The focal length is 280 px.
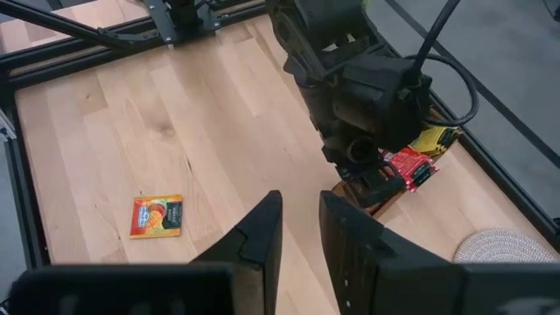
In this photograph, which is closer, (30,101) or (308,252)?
(308,252)

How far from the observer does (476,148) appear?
1.730 ft

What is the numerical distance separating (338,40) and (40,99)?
1.856ft

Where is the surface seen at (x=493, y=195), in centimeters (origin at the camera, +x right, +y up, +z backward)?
(38.5, -7.2, -50.8)

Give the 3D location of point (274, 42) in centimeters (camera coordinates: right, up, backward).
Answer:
(-1.1, 25.2, -63.2)

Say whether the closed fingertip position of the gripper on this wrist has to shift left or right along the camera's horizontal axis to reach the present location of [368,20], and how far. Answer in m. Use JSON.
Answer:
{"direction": "right", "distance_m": 0.074}

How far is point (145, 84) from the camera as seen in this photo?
1.827 feet

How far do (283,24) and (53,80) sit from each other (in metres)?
0.53

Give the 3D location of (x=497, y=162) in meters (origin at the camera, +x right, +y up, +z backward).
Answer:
(0.400, -0.012, -0.517)

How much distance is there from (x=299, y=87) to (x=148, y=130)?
34.0 cm

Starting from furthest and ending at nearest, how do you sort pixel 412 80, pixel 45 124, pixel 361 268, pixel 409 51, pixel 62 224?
pixel 409 51 → pixel 45 124 → pixel 62 224 → pixel 412 80 → pixel 361 268

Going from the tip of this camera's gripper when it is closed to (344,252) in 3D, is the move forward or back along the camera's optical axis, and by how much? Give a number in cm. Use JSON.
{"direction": "back", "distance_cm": 2.7}

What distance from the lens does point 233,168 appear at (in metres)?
0.49

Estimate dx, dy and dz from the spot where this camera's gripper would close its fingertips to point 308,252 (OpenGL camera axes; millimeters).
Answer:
(35, -132, -335)

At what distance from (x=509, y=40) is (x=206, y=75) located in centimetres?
229.0

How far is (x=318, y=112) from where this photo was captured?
30.6 centimetres

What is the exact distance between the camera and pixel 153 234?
0.44 meters

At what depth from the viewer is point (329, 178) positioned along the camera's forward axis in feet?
1.64

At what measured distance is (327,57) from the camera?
0.836 ft

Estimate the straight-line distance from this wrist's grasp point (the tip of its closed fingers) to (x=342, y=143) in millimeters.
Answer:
231

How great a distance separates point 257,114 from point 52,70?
0.40 metres

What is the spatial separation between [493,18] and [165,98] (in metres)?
2.45

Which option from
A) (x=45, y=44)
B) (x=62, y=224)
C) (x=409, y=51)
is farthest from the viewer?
(x=409, y=51)

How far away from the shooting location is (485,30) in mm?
1968

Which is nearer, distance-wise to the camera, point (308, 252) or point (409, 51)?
point (308, 252)

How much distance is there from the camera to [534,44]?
1.94m

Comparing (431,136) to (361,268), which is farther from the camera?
(431,136)
